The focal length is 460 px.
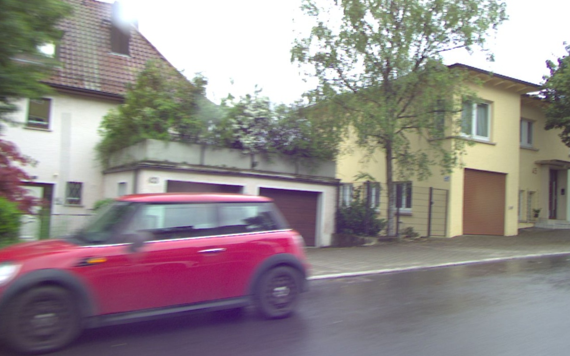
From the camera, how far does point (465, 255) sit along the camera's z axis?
10.2m

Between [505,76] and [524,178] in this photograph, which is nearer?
[505,76]

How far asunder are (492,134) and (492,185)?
1.84 m

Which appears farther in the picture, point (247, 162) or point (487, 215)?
point (487, 215)

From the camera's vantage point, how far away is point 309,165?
15430 millimetres

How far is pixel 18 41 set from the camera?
5.76 meters

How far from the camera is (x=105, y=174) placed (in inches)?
671

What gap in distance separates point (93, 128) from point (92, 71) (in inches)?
91.1

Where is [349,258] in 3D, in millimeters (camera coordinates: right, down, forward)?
(1406, 1694, 10115)

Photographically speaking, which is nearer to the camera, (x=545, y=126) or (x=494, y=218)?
(x=494, y=218)

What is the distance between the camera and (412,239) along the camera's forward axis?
1442cm

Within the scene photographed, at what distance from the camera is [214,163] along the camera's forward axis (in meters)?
13.7

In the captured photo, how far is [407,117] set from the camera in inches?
609

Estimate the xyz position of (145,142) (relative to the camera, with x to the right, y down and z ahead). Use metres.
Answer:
(-3.89, -0.95, 12.72)

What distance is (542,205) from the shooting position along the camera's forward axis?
66.3 ft

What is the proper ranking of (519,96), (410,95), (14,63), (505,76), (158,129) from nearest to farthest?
(14,63)
(158,129)
(410,95)
(505,76)
(519,96)

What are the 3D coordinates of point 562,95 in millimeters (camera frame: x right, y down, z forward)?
(9945, -2866, 16892)

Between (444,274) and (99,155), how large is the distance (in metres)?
13.5

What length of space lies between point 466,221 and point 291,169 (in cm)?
682

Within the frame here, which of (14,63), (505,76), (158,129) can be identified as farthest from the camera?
(505,76)

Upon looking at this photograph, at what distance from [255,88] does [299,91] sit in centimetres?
338

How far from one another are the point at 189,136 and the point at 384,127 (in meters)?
5.91

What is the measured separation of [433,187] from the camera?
1692cm
